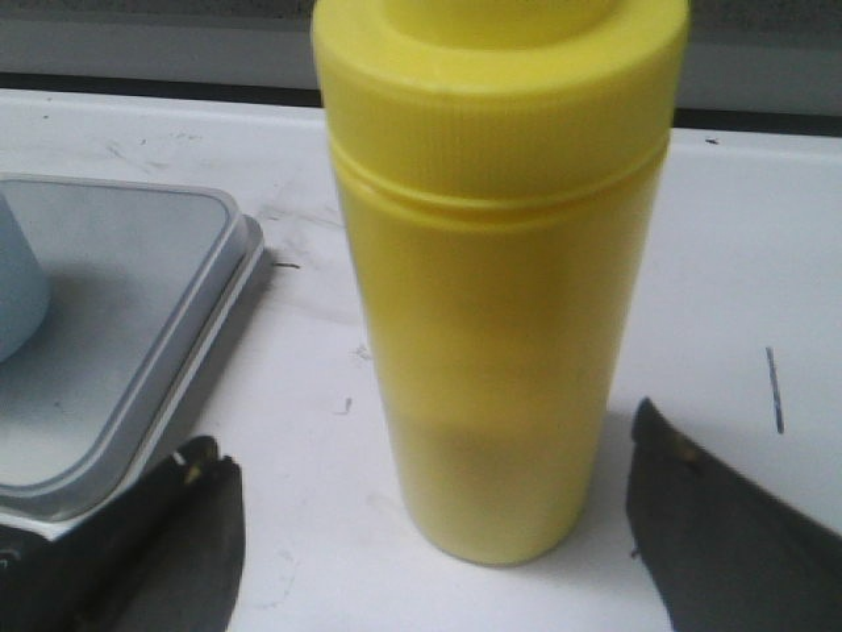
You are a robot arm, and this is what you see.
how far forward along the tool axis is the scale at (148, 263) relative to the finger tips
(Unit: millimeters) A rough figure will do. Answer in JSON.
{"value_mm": 148}
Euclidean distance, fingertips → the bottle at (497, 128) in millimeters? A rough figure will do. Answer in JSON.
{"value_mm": 62}
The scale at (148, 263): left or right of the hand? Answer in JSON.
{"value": "left"}
